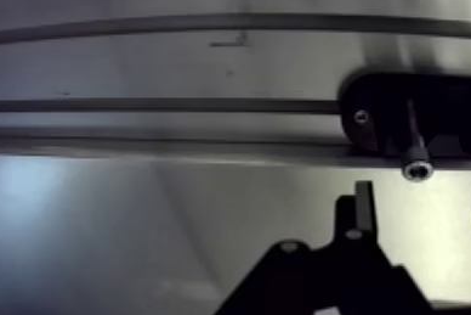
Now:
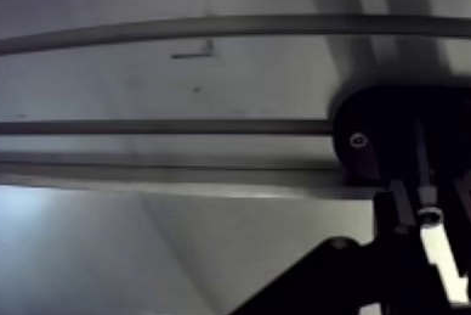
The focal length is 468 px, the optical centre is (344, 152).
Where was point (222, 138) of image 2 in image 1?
[246, 115]
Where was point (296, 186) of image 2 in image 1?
[307, 157]
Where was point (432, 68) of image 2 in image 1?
[421, 60]
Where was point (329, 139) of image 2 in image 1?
[338, 117]
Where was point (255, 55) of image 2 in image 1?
[279, 45]
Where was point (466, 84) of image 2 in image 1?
[449, 74]
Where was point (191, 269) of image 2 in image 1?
[208, 234]
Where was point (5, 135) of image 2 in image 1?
[43, 112]
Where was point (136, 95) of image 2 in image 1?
[173, 77]
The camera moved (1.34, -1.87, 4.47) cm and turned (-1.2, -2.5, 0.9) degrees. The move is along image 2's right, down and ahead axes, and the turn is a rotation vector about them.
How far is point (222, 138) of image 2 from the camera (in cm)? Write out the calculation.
Match in image 1: (246, 115)
Lens distortion: small
With the camera's turn undone = (246, 115) rotated by (1.2, 2.5, -0.9) degrees = (266, 107)
Disparity in x = 266 − 222 = 44 px
Pixels from centre = 266 − 344 = -78 px
Depth = (focal length × move right − pixels from centre × move ahead) / disparity = (468 × 1.34 − (-78) × 4.47) / 44 = (627.12 − (-348.66)) / 44 = 975.78 / 44 = 22.2 cm
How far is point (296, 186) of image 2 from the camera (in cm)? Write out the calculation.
Match in image 1: (307, 157)
Lens distortion: small
With the camera's turn undone = (307, 157) rotated by (1.2, 2.5, -0.9) degrees = (327, 148)
Disparity in y = 148 − 186 = -38 px
Pixels from centre = 148 − 152 = -4 px
Depth = (focal length × move down − pixels from centre × move ahead) / disparity = (468 × (-1.87) − (-4) × 4.47) / (-38) = (-875.16 − (-17.88)) / (-38) = -857.28 / (-38) = 22.6 cm
